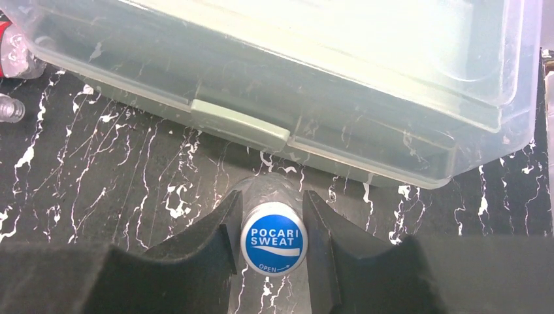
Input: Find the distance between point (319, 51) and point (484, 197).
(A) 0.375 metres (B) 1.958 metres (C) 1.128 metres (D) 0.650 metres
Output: A
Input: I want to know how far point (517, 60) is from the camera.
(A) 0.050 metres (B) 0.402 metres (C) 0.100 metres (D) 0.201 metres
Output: D
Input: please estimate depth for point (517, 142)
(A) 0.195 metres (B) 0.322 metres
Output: A
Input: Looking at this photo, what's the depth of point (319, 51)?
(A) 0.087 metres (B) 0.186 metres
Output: B
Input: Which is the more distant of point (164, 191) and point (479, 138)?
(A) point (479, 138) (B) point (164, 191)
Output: B
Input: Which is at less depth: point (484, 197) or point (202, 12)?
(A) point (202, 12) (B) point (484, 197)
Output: A
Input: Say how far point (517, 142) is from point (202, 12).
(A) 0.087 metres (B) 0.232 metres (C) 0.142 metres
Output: B
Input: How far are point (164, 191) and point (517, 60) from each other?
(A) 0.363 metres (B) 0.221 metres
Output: A
